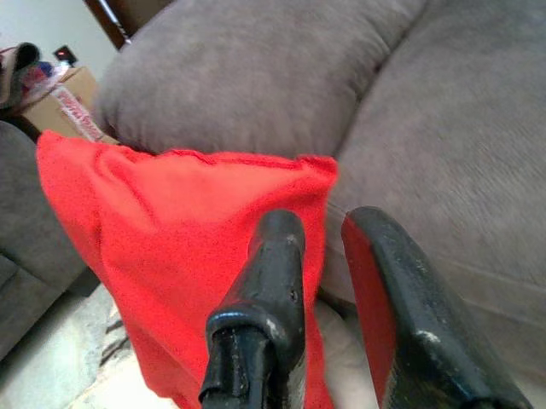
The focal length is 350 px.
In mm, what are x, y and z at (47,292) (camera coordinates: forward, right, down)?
(832, -546, 226)

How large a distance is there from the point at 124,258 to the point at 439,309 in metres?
0.290

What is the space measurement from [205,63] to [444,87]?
22.5cm

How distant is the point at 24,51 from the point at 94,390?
80.3 cm

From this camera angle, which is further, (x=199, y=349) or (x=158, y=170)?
(x=199, y=349)

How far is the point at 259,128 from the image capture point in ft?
0.944

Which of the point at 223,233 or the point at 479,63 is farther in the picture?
the point at 479,63

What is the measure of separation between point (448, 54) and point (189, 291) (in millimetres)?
350

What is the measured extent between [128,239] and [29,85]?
2.758 feet

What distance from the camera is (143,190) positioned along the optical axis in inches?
10.76

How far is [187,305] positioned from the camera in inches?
12.00

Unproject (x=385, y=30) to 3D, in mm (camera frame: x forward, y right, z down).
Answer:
(397, 132, -198)

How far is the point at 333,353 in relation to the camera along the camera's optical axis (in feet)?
1.681

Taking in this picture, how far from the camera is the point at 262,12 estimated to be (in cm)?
32.7

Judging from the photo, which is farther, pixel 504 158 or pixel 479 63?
pixel 479 63

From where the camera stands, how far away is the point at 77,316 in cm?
90.3

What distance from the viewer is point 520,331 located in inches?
11.43

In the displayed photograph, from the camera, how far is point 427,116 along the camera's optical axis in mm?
313

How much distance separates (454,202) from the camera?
0.272 m

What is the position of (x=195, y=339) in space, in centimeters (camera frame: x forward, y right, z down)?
(34.0, -7.5, 13.9)

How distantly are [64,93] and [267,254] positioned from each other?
42.31 inches
